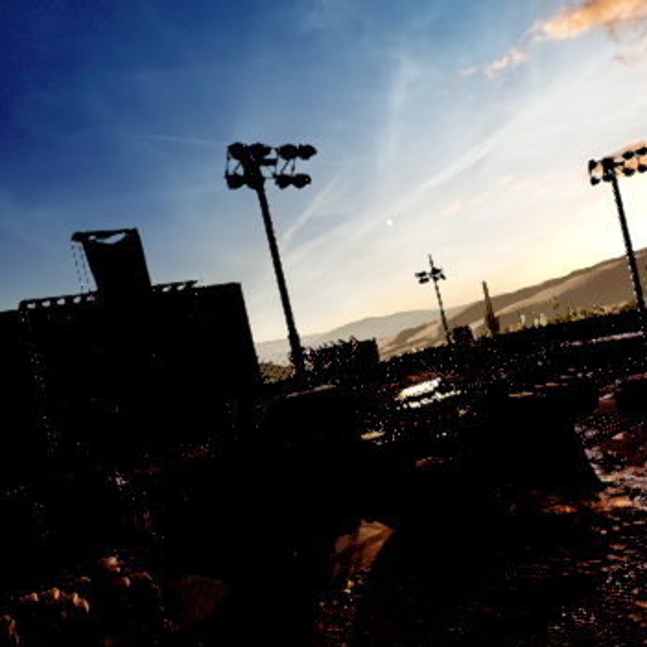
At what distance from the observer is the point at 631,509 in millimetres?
12863

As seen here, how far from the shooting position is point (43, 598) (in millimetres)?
11838

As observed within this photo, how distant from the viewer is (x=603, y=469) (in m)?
17.1

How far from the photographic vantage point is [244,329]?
46.0m

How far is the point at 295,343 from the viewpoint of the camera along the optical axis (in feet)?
57.5

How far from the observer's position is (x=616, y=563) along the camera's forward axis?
10961 millimetres

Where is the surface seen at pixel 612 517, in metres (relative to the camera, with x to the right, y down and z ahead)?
(6.25, 4.20, 12.68)

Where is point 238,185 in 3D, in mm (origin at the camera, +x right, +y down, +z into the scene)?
(-2425, -3911, 17014)

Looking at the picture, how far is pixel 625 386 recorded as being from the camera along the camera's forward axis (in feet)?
77.3

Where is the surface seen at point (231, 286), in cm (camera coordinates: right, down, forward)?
(-718, -279, 4598)

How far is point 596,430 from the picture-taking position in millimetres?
21060

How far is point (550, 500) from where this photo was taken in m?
15.1
